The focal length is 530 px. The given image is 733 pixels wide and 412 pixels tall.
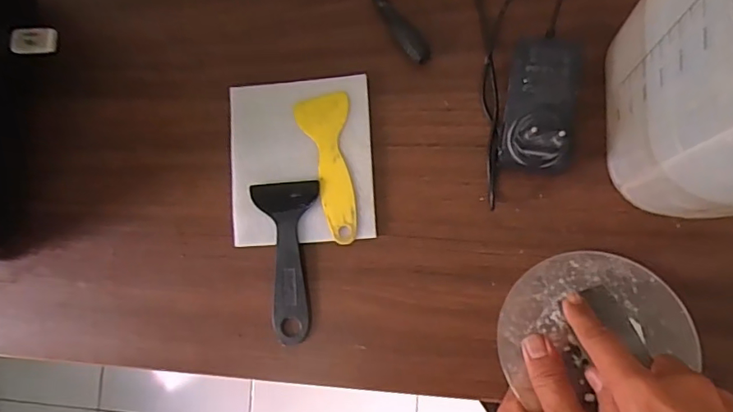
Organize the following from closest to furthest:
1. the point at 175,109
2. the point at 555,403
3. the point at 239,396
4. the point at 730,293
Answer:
1. the point at 555,403
2. the point at 730,293
3. the point at 175,109
4. the point at 239,396

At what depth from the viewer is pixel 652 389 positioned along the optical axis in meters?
0.300

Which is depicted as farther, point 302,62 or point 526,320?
point 302,62

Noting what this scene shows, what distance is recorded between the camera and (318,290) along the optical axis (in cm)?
44.1

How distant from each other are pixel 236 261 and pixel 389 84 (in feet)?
0.639

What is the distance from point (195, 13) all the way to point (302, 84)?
4.51 inches

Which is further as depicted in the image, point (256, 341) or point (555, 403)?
point (256, 341)

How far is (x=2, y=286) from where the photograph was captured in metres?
0.484

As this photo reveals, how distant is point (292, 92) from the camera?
1.465 ft

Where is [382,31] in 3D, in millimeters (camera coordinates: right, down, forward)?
(13, -146, 443)

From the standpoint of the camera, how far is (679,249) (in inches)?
15.65

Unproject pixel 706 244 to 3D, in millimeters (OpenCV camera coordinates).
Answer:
(254, 29, 397)

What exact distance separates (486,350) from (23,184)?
16.43 inches

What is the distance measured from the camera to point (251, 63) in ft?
1.483

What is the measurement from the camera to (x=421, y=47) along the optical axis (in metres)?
0.431

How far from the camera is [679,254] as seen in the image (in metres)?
0.397

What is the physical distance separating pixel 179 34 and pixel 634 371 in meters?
0.431

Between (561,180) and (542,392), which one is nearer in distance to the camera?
(542,392)

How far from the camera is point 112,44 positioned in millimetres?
468

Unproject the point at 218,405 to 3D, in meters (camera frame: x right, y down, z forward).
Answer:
(-0.358, 0.483, 1.281)

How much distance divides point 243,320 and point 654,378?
304 mm

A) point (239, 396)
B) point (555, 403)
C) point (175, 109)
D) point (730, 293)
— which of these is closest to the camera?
point (555, 403)
